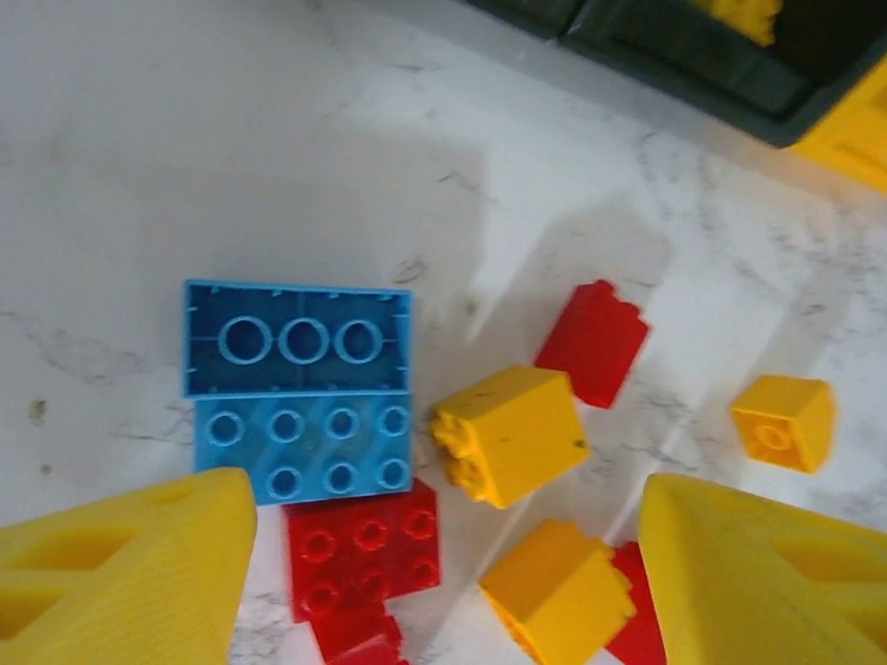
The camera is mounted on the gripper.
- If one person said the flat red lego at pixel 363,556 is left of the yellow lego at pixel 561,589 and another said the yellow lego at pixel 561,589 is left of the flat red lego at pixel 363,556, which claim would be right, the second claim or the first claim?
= the first claim
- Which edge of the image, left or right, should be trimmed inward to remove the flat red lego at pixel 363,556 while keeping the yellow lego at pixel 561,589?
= left
